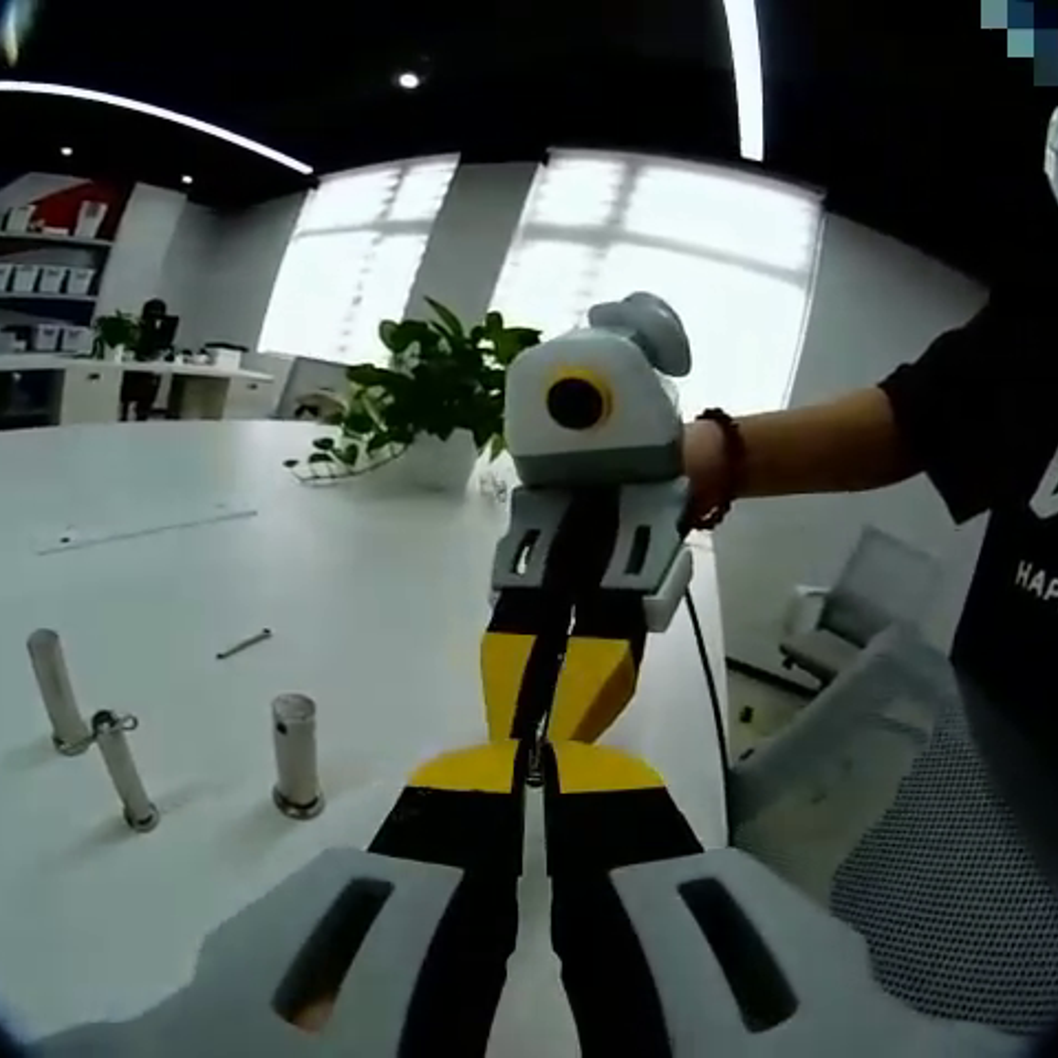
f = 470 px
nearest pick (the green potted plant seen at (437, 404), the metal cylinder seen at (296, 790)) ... metal cylinder
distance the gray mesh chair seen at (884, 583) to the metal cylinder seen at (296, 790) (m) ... 2.297
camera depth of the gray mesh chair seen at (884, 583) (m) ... 1.660
